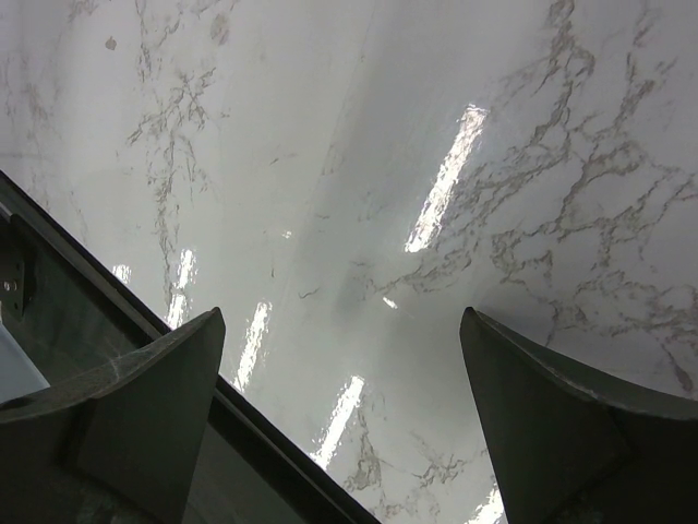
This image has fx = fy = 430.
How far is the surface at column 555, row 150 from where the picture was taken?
0.128 m.
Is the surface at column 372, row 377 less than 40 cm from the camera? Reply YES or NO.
YES.
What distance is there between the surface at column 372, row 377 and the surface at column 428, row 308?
0.042 m.
